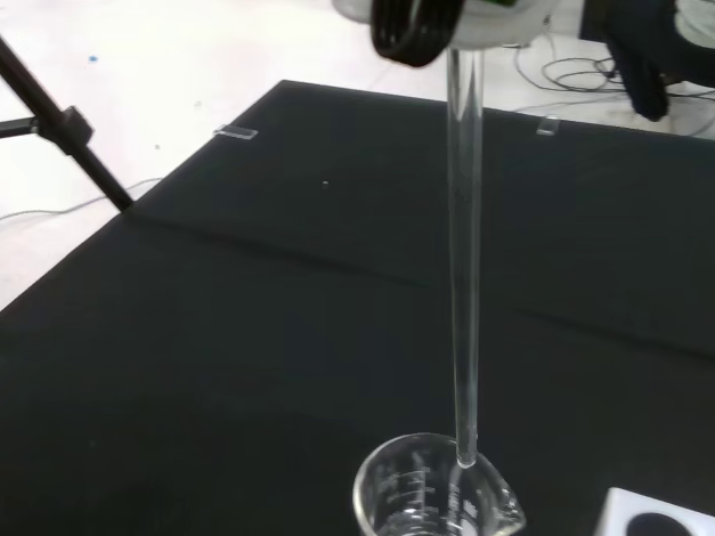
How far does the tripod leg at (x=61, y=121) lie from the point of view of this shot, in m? about 0.649 m
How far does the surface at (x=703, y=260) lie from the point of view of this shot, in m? about 0.589 m
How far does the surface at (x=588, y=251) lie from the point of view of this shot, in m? about 0.604 m
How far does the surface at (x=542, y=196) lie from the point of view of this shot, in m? about 0.674 m
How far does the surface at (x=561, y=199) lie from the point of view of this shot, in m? about 0.669 m
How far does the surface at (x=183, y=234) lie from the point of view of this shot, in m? about 0.645 m
